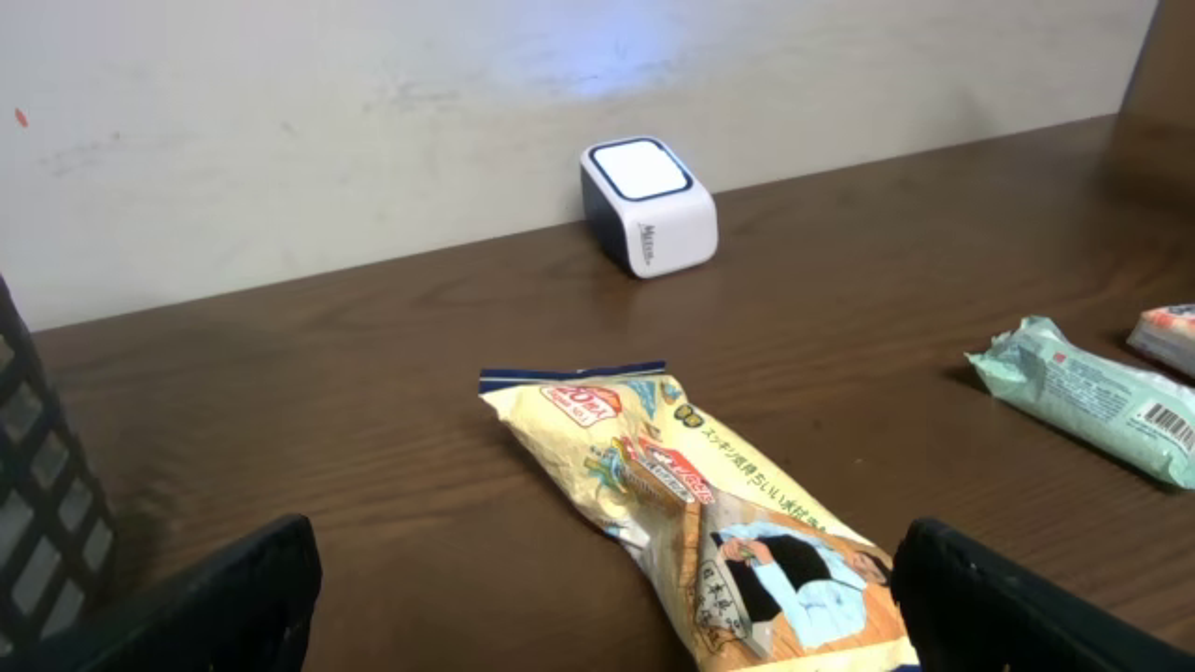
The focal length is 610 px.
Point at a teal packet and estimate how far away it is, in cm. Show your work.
Position in the image: (1117, 404)
Opposite edges: (1074, 434), (1111, 361)
Span in the image = sqrt((1111 - 1074)^2 + (434 - 361)^2) = 82 px
True span: about 4.2 cm
Distance from the camera = focal length * true span / span in the image = 610 * 4.2 / 82 = 31.2 cm
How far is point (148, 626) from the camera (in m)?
0.065
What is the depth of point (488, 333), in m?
0.462
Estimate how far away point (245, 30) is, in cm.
46.2
